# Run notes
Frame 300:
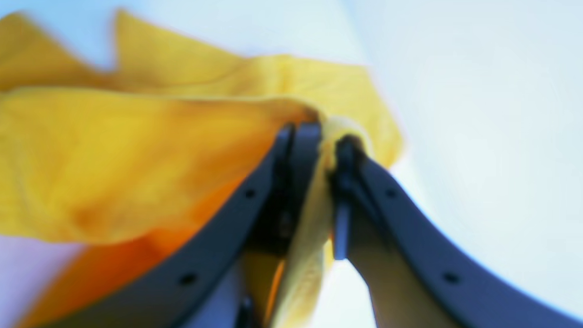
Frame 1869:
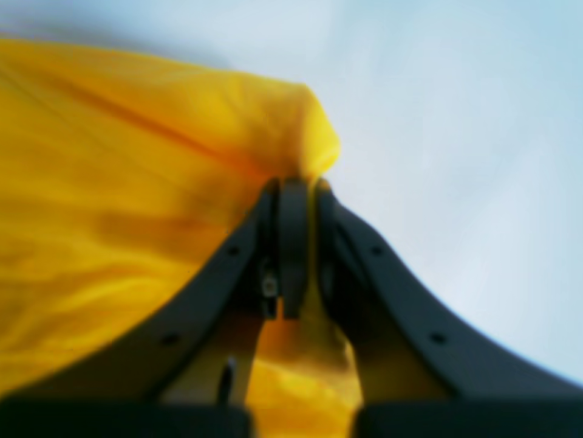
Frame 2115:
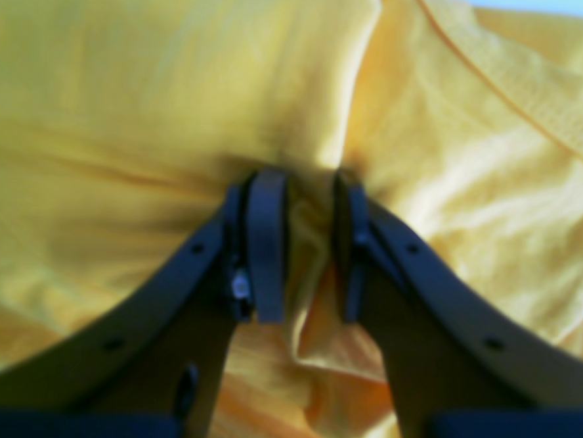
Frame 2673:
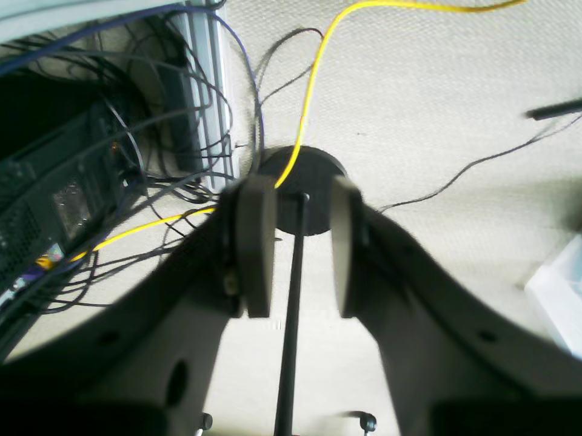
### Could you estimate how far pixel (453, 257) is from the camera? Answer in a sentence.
It's roughly 81 centimetres from the lens.

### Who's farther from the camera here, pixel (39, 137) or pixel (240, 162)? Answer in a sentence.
Pixel (240, 162), it's more distant.

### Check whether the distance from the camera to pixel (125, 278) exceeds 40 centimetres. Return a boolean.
true

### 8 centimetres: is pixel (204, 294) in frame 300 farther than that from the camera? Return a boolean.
false

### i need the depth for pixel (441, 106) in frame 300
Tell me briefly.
Depth: 50 centimetres.

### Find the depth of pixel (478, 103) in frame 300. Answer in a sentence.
That's 46 centimetres.

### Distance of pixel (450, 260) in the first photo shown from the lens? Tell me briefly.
Close to 6 centimetres.

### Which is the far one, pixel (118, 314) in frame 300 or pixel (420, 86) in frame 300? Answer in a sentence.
The more distant is pixel (420, 86) in frame 300.

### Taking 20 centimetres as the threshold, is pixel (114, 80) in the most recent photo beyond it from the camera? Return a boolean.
true

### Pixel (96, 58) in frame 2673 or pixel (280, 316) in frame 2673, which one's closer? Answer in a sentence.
Pretty sure it's pixel (96, 58) in frame 2673.

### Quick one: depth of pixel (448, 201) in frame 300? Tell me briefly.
53 centimetres.

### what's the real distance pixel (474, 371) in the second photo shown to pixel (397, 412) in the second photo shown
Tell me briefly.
~2 centimetres

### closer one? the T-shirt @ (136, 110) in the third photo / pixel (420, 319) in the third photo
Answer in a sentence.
That's pixel (420, 319) in the third photo.

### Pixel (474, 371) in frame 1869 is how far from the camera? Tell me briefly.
Roughly 5 centimetres.

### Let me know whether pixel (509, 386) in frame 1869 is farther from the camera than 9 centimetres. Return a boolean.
false

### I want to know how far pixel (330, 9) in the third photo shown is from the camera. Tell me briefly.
Somewhere near 10 centimetres.

